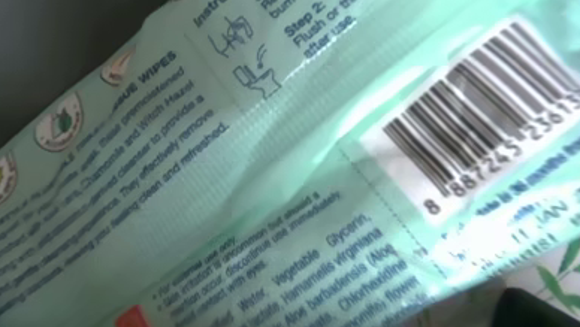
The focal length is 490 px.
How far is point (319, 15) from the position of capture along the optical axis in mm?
77

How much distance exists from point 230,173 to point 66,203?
0.103ft

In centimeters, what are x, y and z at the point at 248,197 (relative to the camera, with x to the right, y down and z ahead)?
(-0.7, 0.5, 7.5)

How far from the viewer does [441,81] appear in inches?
2.88

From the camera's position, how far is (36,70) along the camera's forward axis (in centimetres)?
10.3

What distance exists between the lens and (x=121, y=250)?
7.7 cm

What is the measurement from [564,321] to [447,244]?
1.15 inches

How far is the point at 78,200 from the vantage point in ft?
0.267

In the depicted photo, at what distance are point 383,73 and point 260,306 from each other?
0.039 meters

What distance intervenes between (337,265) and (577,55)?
1.71 inches

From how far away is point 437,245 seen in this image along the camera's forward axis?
7.0 centimetres

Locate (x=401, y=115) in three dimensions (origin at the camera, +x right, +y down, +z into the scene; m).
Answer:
(0.016, -0.007, 0.074)

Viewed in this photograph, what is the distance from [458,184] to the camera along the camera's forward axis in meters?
0.071

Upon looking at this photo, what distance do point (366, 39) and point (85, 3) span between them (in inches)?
2.50

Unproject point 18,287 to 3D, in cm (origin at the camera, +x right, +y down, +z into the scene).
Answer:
(-4.7, 2.2, 8.0)

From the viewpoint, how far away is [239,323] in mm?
73

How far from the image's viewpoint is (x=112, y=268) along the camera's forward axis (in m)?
0.077
